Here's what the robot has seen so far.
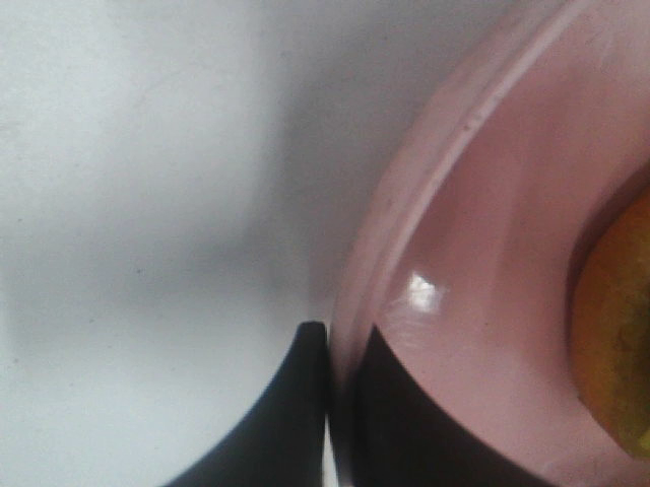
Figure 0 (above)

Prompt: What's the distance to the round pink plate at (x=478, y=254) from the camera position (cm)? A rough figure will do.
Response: Approx. 13 cm.

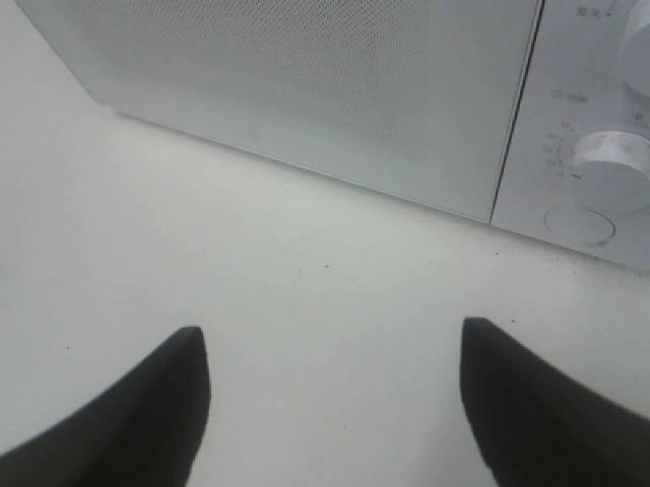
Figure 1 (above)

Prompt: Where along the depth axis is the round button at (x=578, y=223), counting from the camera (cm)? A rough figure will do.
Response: Approx. 28 cm.

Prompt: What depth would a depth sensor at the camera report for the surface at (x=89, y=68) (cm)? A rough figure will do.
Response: Approx. 38 cm.

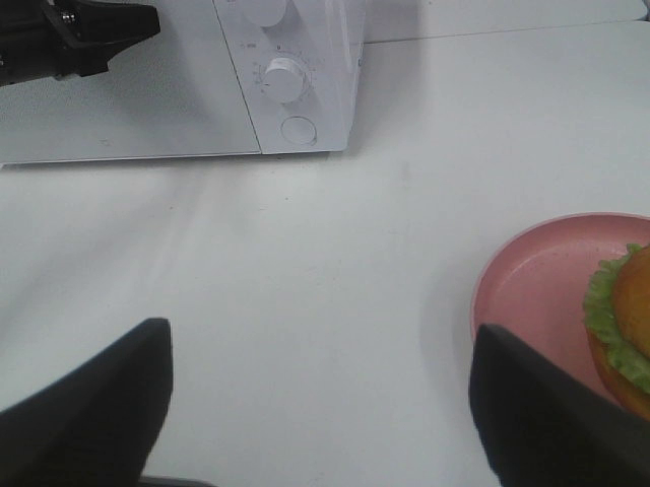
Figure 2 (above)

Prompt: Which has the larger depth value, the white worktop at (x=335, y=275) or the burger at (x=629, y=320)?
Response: The white worktop.

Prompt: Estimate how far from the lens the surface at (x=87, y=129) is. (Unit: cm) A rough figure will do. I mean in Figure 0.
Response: Approx. 11 cm.

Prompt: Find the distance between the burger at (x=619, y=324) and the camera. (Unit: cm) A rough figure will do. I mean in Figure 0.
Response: Approx. 13 cm.

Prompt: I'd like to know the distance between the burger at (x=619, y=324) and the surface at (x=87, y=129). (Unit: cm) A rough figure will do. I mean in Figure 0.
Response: Approx. 13 cm.

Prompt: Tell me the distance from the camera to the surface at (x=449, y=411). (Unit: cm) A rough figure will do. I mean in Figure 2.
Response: Approx. 35 cm.

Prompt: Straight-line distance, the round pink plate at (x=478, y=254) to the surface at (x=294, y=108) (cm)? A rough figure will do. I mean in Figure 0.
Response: Approx. 6 cm.

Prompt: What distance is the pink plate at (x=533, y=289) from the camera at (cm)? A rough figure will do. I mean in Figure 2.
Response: Approx. 38 cm.

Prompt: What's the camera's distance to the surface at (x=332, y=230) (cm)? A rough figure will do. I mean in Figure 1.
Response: Approx. 35 cm.

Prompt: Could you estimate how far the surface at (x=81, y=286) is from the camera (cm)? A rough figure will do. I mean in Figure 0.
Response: Approx. 12 cm.

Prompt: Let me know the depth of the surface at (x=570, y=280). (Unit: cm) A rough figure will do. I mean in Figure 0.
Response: Approx. 14 cm.

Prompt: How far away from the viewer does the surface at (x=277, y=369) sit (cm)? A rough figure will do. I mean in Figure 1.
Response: Approx. 31 cm.

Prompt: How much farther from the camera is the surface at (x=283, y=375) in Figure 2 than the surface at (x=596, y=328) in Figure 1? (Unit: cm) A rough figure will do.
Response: 8 cm.

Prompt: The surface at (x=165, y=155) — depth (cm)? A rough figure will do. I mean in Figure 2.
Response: Approx. 55 cm.

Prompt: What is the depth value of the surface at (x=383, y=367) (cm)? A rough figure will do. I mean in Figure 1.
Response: Approx. 30 cm.

